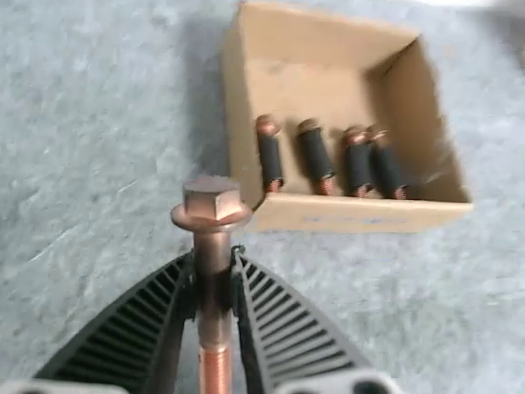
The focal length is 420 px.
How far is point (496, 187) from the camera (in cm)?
37.0
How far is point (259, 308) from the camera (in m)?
0.10
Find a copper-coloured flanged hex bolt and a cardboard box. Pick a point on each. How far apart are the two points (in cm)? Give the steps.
Copper-coloured flanged hex bolt: pixel (212, 211), depth ≈ 10.9 cm
Cardboard box: pixel (296, 64), depth ≈ 36.0 cm
Difference in the image plane ≈ 13.5 cm
Depth difference = 36.0 - 10.9 = 25.1 cm
Straight-line distance = √(difference in the image plane² + depth difference²) = √(13.5² + 25.1²) = 28.5 cm
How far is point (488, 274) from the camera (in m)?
0.33
